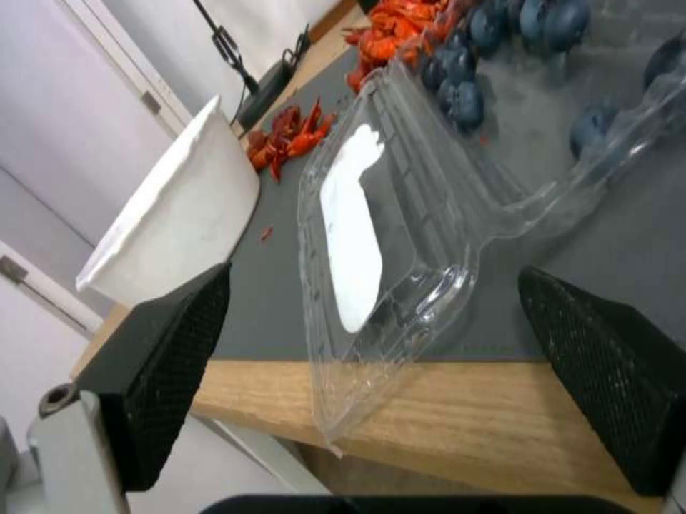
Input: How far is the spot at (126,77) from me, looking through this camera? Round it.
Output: ~85 centimetres
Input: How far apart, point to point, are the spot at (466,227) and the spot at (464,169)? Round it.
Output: ~3 centimetres
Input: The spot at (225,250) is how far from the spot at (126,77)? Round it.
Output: ~70 centimetres
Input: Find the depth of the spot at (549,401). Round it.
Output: ~11 centimetres
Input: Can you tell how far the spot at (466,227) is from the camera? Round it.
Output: ~14 centimetres
